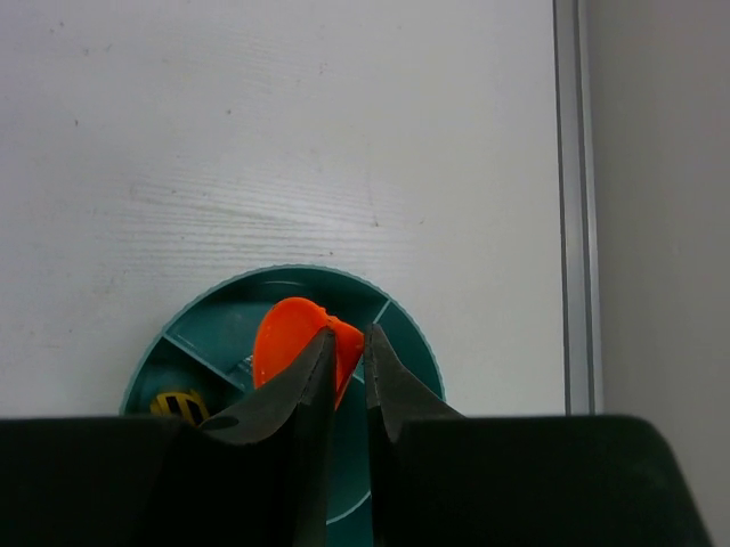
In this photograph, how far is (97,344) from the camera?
25.4 cm

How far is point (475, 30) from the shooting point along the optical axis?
1.239 ft

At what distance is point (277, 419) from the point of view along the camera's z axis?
75 millimetres

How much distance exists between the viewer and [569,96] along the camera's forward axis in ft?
1.424

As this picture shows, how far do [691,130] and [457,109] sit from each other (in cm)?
20.2

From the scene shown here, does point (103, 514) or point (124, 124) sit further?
point (124, 124)

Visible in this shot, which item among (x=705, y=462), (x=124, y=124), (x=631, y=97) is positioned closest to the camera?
(x=124, y=124)

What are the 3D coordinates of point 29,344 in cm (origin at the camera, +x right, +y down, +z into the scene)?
(-18.3, 3.7, 24.1)

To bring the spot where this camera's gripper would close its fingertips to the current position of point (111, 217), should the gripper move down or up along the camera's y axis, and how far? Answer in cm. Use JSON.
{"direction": "up", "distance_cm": 5.4}

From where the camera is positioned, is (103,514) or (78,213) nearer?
(103,514)

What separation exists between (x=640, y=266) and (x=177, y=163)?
1.303 feet

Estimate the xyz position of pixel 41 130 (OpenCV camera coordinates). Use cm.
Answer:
(-18.4, -8.3, 25.2)

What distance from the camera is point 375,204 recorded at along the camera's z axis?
328mm

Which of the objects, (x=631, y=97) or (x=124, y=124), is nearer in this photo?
(x=124, y=124)

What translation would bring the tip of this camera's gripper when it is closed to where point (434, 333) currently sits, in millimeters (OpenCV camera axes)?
(55, 23, 189)

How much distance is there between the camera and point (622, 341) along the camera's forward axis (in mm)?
422

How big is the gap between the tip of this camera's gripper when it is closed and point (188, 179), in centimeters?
18.6

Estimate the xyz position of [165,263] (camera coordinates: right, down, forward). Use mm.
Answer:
(-122, -8, 271)

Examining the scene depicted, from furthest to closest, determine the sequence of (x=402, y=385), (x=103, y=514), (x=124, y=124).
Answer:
1. (x=124, y=124)
2. (x=402, y=385)
3. (x=103, y=514)

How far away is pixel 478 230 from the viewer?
1.186 feet

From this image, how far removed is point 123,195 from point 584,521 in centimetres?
29.1

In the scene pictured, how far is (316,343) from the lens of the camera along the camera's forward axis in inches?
4.84

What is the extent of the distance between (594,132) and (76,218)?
1.480ft

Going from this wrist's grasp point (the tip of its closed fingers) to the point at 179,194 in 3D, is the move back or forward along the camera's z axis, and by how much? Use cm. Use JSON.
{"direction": "forward", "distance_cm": 12.8}

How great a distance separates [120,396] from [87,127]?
0.158m

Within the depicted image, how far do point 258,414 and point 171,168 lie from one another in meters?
0.241

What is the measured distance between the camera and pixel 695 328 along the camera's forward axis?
1.206 ft
